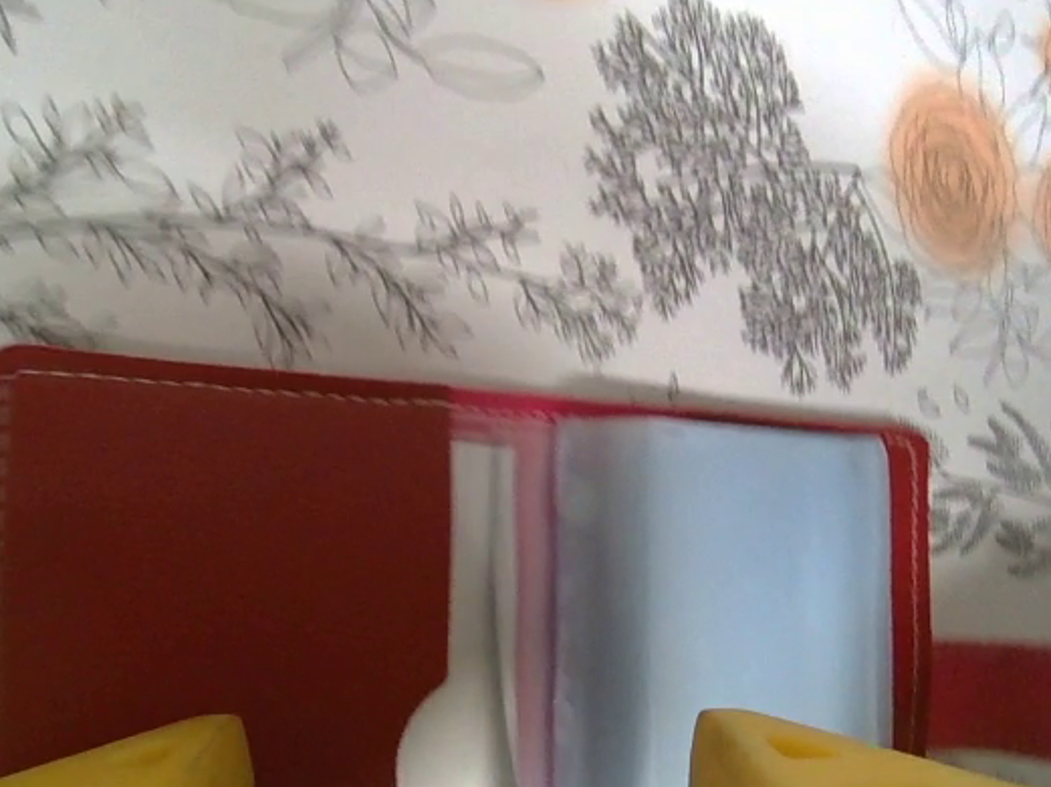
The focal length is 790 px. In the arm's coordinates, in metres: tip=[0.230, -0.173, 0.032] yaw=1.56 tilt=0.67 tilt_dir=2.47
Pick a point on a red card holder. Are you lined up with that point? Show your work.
Red card holder: at (208, 559)
Going straight down, the gripper lands at: (420, 717)
Error right in the image ≈ -0.028 m
Error up in the image ≈ 0.023 m
Image right, in the arm's axes = (cos(yaw), sin(yaw)) = (cos(1.56), sin(1.56)) = (0.011, 1.000)
Image up, in the arm's axes = (-sin(yaw), cos(yaw)) = (-1.000, 0.011)
Move = error right × image right + error up × image up = -0.028 × (0.011, 1.000) + 0.023 × (-1.000, 0.011) = (-0.023, -0.028) m
Target = tip + move = (0.230, -0.173) + (-0.023, -0.028) = (0.207, -0.201) m
Distance to move = √((-0.023)² + (-0.028)²) = 0.036 m
Lined up (within 0.02 m)? 0.036 ≥ 0.02, so no
